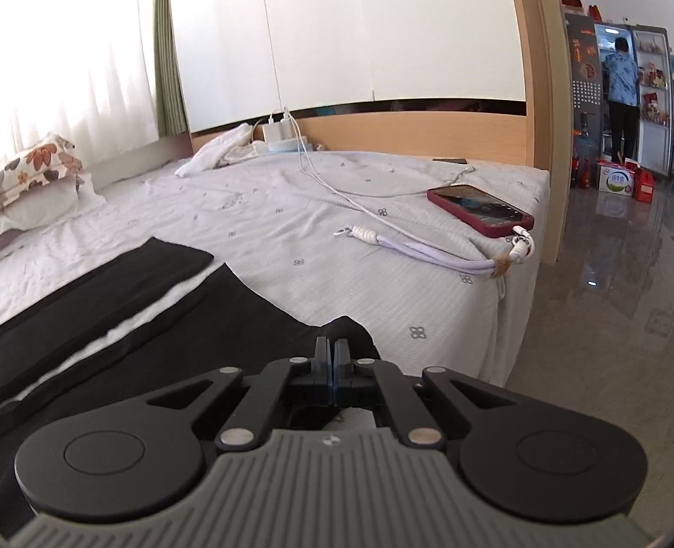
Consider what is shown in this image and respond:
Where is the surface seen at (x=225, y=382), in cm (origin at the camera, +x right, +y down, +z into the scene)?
(-3.0, 2.9, 7.9)

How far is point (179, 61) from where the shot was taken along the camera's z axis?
4.055ft

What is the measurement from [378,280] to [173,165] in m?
1.464

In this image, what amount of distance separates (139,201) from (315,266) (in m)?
0.759

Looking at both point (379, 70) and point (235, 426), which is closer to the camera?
point (235, 426)

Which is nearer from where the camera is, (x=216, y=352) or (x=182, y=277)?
(x=216, y=352)

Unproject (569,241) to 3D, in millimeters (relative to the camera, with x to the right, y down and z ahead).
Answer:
(1118, -149, 1252)

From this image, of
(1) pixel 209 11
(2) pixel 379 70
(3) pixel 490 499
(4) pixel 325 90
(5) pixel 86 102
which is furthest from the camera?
(5) pixel 86 102

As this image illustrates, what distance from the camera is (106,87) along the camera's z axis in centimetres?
114.7

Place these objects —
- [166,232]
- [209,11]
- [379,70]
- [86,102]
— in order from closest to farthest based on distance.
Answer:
[166,232]
[379,70]
[209,11]
[86,102]

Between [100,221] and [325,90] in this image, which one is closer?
[100,221]

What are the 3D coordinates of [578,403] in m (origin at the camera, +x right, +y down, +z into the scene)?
(0.605, 0.330, 0.589)

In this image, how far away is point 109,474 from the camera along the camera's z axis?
3.7 centimetres

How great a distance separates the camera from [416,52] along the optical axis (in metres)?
0.604

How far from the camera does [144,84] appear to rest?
130.2 centimetres

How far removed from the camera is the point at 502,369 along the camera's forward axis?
0.350 meters

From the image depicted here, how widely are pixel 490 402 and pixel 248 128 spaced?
3.929 ft

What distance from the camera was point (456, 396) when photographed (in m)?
0.071

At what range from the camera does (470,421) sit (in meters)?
0.059

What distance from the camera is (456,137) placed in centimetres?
64.6

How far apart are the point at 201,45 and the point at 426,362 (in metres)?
1.534

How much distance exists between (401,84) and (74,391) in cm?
82.6

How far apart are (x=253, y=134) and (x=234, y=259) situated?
2.982 ft
